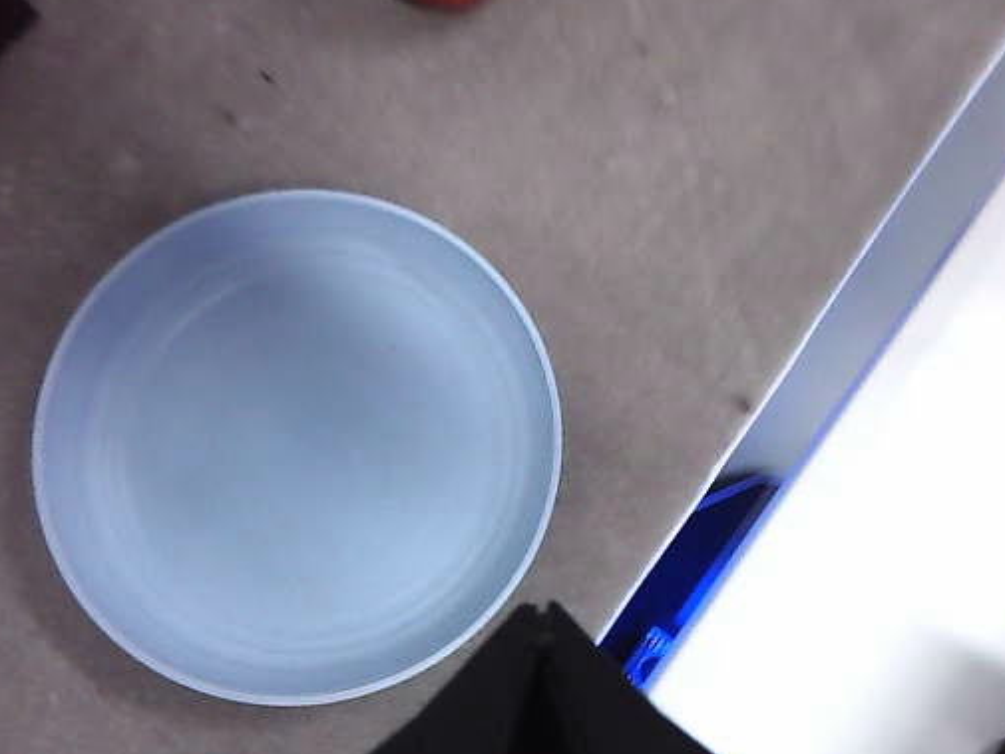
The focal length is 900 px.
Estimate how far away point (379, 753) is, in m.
0.09
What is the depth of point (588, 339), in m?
0.38
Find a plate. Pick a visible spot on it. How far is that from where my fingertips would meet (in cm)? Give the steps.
Where the fingertips would meet: pixel (545, 667), depth ≈ 12.3 cm
Plate: pixel (299, 440), depth ≈ 36.5 cm
Ahead = object depth − fingertip depth = 36.5 − 12.3 = 24.2 cm
Right of the fingertips ≈ -9.8 cm
Down from the fingertips ≈ -3.4 cm
Total distance = √(ahead² + right² + down²) = √(24.2² + (-9.8)² + (-3.4)²) = 26.3 cm
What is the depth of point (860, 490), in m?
0.37
